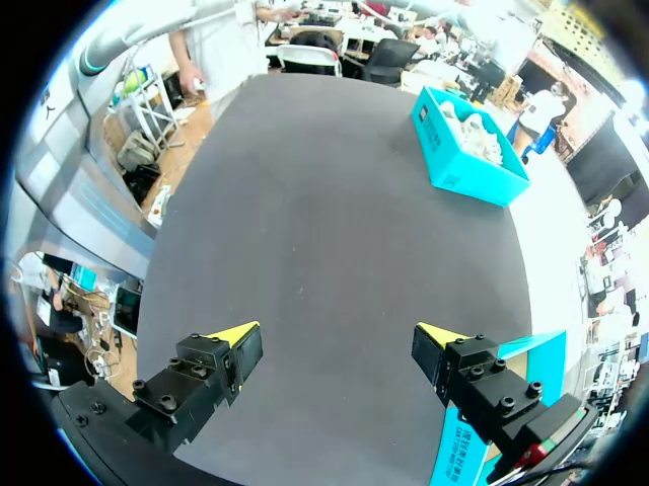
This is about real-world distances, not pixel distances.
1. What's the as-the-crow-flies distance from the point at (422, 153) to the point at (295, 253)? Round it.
47 cm
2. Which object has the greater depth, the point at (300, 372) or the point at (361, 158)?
the point at (361, 158)
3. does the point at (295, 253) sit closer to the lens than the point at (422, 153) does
yes
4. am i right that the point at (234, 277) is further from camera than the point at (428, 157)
no
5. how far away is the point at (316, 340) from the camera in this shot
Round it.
33 cm
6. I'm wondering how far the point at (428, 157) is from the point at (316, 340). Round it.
53 cm
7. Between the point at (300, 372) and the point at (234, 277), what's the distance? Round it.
20 cm
